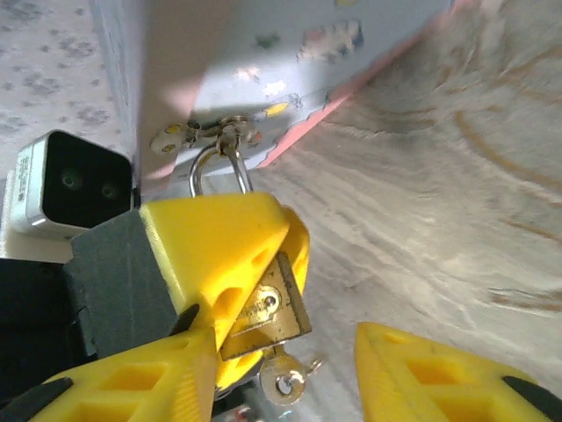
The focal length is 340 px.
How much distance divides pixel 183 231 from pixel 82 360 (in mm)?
56

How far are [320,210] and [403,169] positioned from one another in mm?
58

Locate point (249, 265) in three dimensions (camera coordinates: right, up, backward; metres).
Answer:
(-0.009, -0.015, -0.094)

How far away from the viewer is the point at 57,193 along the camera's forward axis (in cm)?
13.7

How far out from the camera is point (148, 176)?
0.481 ft

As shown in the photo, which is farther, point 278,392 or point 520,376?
point 278,392

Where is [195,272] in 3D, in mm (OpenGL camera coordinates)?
(-22, -15, -86)

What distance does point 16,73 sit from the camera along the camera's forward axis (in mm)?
562

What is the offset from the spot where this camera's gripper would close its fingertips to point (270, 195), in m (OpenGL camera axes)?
(-0.005, 0.040, -0.012)

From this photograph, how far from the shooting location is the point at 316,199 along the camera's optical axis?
16.4cm

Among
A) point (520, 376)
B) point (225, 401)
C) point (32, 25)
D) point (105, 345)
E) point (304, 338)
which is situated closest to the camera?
point (520, 376)

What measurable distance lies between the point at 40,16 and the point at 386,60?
0.691m

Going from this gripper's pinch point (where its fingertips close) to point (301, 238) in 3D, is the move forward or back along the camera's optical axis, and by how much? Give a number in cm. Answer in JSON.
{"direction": "forward", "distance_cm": 1.8}

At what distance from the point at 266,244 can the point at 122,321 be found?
43 millimetres

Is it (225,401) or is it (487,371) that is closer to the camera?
(487,371)

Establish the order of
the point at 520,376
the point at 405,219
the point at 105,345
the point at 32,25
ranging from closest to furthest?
1. the point at 520,376
2. the point at 105,345
3. the point at 405,219
4. the point at 32,25

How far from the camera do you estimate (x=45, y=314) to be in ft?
0.354

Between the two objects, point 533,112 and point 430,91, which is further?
point 430,91

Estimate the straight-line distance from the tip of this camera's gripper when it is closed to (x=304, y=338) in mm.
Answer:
129

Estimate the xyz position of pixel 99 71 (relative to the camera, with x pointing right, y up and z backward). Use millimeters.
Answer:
(-330, 252, -614)

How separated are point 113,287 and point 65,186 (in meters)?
0.070

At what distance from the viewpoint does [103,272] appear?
99mm

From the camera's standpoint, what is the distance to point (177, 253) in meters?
0.088

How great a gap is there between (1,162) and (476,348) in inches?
28.26

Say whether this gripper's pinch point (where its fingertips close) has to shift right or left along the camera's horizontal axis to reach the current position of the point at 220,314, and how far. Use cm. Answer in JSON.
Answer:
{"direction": "left", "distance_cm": 1.8}

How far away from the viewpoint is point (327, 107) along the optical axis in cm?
13.3

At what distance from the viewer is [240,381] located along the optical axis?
12.5cm
